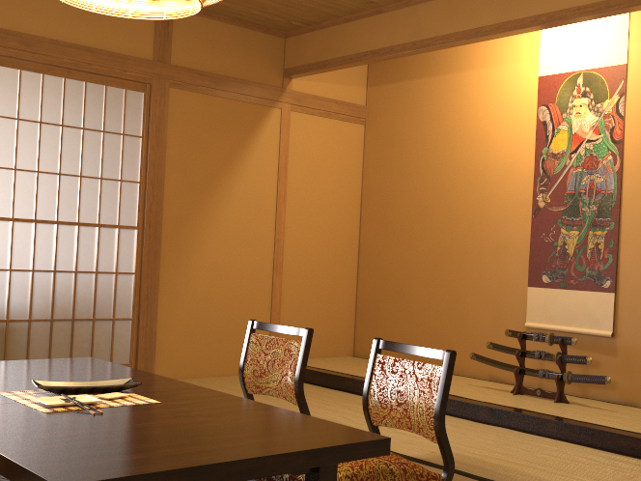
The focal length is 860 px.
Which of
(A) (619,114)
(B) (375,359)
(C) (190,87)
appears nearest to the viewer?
(B) (375,359)

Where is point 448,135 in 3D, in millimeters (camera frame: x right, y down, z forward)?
(921, -754, 6127)

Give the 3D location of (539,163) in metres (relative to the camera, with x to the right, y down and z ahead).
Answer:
(1.42, -0.50, 5.49)

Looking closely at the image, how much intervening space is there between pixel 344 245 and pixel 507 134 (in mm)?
1649

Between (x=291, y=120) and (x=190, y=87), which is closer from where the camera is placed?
(x=190, y=87)

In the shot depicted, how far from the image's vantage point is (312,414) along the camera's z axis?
472 cm

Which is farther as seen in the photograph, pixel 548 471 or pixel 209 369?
pixel 209 369

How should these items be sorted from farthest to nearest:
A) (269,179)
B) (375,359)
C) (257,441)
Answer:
(269,179)
(375,359)
(257,441)

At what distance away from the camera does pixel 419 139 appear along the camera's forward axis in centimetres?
635

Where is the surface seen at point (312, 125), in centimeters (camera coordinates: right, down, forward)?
(-6, -87, 649)

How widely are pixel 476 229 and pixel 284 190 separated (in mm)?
1444

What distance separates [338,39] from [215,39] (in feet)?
2.77

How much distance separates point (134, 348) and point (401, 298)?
1996 millimetres

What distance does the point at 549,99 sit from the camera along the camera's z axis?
17.9ft

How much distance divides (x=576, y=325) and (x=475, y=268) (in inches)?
35.6

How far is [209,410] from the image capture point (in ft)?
9.17

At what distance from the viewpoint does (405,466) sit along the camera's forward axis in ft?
10.2

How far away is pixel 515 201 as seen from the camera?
5631 millimetres

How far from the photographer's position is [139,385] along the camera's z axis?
3.25 meters

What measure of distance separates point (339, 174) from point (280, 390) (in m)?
2.92

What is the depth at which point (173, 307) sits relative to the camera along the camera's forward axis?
5.77 m

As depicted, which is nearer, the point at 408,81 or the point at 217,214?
the point at 217,214

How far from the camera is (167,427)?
251cm
